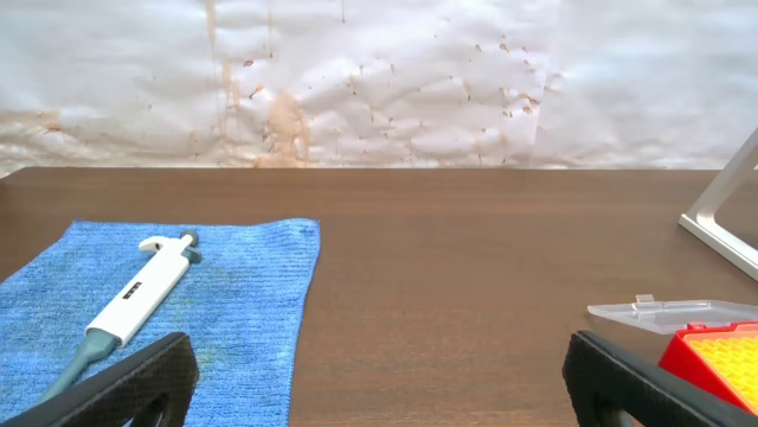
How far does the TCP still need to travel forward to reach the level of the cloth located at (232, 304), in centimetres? 19.7
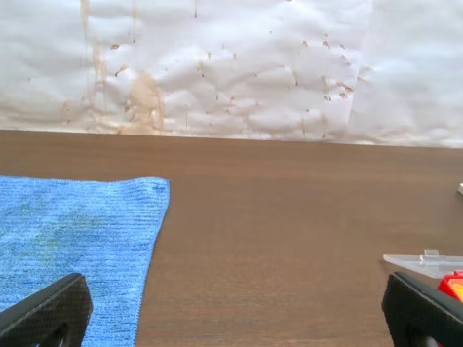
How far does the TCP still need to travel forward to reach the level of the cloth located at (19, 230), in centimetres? 20.7
